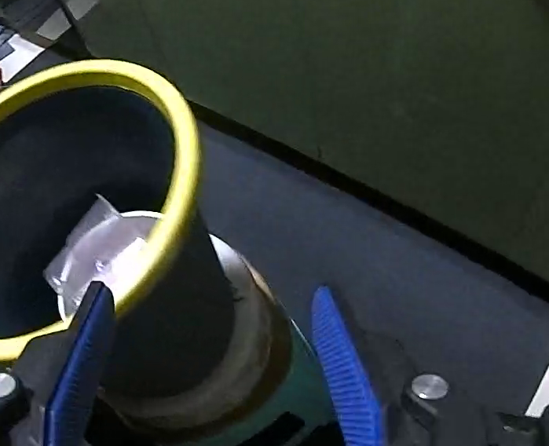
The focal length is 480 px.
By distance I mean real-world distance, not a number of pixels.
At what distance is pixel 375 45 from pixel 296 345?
15.82 inches

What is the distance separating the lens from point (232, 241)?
1.03 meters

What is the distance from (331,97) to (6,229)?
56.6cm

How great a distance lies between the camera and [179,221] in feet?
0.81

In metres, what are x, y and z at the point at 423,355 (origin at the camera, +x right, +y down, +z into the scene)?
(0.280, 0.247, 0.846)

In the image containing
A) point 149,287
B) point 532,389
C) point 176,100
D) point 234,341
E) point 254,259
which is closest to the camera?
point 149,287

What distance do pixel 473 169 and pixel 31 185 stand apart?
601 mm

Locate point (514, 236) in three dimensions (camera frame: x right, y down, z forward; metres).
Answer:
(0.408, 0.031, 0.751)

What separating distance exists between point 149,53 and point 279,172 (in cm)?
41.7

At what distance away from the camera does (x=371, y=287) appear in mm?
936

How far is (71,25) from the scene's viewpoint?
122.2 centimetres

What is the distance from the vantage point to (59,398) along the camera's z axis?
0.07 m

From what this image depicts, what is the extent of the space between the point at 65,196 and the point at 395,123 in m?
0.52

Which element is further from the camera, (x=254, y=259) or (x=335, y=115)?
(x=254, y=259)

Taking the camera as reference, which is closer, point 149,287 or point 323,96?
point 149,287

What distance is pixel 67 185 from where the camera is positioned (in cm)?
39.3

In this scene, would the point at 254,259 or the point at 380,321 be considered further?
the point at 254,259

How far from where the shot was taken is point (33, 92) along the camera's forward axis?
33.9cm

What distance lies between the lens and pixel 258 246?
3.341ft

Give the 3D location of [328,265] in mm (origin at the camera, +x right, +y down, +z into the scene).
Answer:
(110, 85, 974)

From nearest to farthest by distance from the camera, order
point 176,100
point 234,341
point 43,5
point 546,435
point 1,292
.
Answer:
point 546,435 → point 176,100 → point 1,292 → point 234,341 → point 43,5

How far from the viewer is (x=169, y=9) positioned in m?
0.85

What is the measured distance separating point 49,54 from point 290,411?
1495 mm
